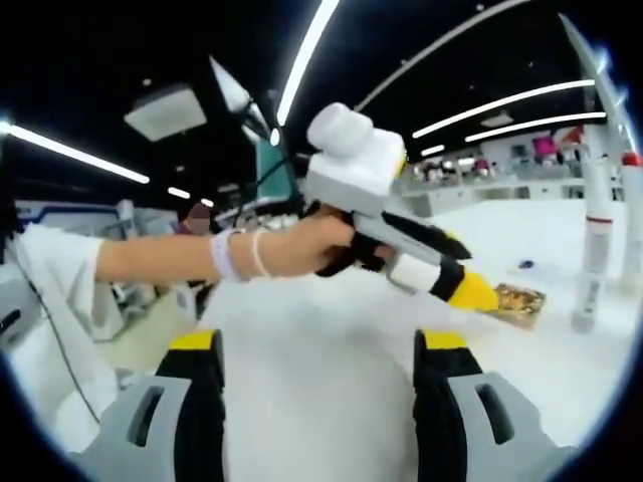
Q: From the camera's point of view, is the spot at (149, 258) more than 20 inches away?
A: No.
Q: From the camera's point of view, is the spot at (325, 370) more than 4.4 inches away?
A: Yes.
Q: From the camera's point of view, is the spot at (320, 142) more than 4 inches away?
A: Yes.
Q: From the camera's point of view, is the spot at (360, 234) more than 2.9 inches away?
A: Yes.
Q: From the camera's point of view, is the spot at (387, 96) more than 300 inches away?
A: No.
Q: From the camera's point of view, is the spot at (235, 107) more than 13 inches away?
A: Yes.
